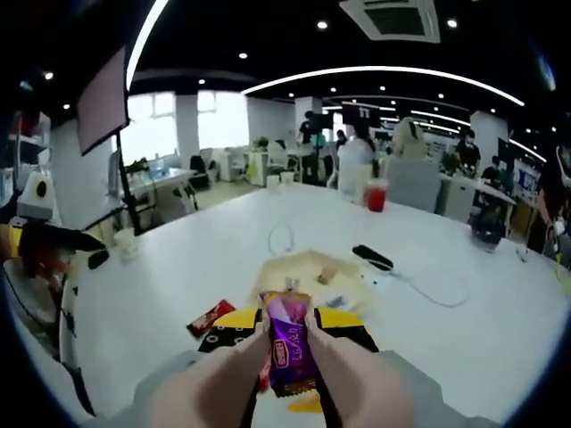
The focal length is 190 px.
nearer the camera, the surface at <280, 356> or the surface at <153, 262>:
the surface at <280, 356>
nearer the camera, the surface at <289, 286> or the surface at <290, 120>:
the surface at <289, 286>
nearer the camera, the surface at <144, 315> or the surface at <189, 145>:
the surface at <144, 315>
